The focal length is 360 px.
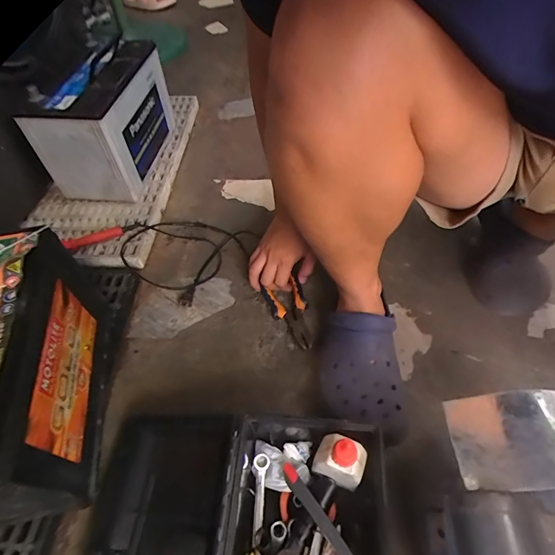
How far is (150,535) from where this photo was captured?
0.441 m

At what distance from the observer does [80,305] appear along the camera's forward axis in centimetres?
51.3

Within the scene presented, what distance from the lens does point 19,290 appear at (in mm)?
394

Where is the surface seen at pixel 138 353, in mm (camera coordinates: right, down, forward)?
(-233, 127, 605)

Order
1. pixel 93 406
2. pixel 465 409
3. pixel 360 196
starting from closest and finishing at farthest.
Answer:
pixel 360 196
pixel 465 409
pixel 93 406

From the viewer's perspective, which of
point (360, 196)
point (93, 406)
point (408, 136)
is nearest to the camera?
point (408, 136)

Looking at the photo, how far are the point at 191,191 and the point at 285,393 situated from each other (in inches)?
19.81

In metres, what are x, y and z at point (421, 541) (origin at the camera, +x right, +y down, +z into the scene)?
(0.172, 0.317, 0.432)

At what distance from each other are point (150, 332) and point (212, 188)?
368 millimetres

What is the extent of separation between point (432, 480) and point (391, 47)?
49.9cm

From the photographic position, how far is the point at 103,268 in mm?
681

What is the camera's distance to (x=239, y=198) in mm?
815

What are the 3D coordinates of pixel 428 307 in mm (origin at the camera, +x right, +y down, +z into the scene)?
(263, 53, 635)

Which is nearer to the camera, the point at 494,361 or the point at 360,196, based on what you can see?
the point at 360,196

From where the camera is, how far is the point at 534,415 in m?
0.352

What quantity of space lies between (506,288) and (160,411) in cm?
59.0

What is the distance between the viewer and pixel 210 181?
84.6 centimetres

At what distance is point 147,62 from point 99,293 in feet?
1.592

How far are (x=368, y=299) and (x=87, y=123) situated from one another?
1.762 ft

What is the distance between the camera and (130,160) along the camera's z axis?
731mm

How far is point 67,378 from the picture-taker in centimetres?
43.8

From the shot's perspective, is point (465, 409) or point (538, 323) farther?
point (538, 323)

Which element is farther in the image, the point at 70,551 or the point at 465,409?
the point at 70,551
